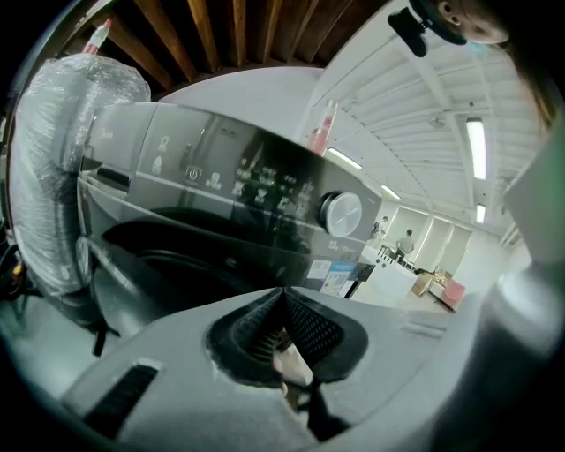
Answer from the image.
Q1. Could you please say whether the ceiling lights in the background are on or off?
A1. They are on.

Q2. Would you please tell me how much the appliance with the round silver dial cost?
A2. I can't tell from the photo.

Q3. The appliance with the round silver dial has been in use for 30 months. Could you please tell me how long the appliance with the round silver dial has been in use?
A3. 30 months

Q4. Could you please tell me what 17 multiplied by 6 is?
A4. 102

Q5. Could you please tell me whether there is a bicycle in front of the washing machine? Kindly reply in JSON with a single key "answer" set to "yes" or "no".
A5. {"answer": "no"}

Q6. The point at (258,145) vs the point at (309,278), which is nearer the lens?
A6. The point at (258,145)

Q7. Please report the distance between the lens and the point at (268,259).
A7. Roughly 17.3cm

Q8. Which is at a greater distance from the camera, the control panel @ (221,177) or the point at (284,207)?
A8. The point at (284,207)

